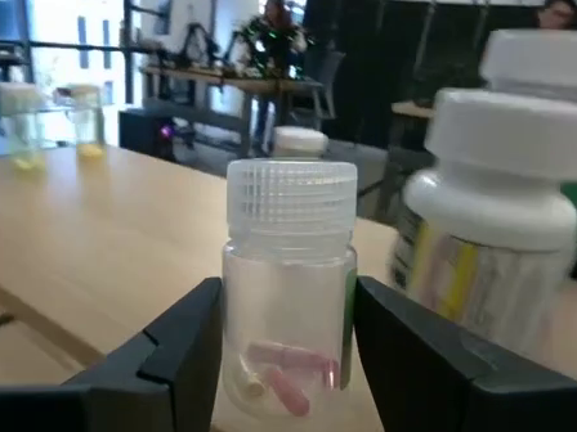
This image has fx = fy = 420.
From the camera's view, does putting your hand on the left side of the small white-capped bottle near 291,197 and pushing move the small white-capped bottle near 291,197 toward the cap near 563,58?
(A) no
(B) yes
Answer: (B)
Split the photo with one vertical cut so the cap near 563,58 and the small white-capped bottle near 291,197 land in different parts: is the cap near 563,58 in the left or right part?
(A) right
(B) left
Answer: (A)
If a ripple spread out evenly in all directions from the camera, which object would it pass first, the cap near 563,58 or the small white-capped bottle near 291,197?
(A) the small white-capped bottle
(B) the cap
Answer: (A)
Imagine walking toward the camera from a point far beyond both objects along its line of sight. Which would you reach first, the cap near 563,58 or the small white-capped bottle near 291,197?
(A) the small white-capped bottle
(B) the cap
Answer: (B)
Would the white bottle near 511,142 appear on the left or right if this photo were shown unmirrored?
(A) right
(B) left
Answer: (A)
